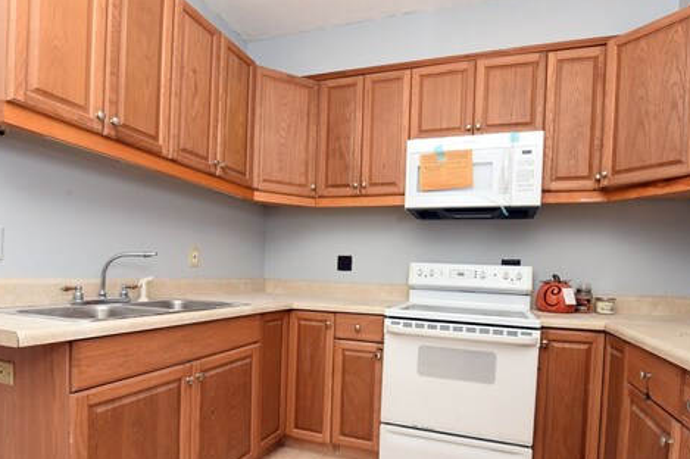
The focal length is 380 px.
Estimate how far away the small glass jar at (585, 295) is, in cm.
209.5
